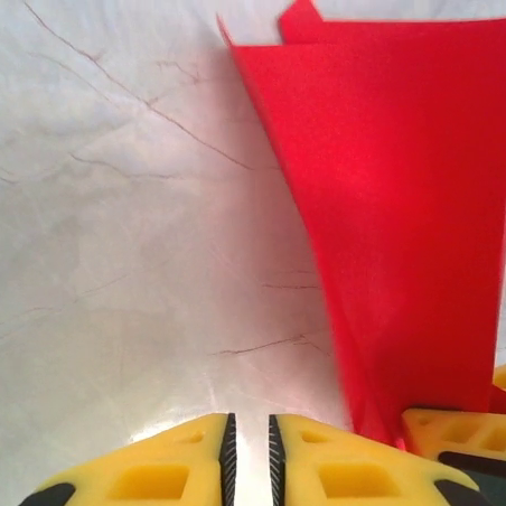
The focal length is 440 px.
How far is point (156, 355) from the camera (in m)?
0.109
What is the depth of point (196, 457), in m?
0.070
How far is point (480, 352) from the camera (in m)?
0.129
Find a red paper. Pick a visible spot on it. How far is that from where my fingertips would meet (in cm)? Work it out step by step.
Where the fingertips would meet: pixel (252, 436), depth ≈ 9.3 cm
Red paper: pixel (391, 118), depth ≈ 12.3 cm
Ahead = object depth - fingertip depth = 12.3 - 9.3 = 3.0 cm
Right of the fingertips ≈ 3.9 cm
Down from the fingertips ≈ -7.8 cm
Straight-line distance = √(ahead² + right² + down²) = √(3.0² + 3.9² + (-7.8)²) = 9.2 cm
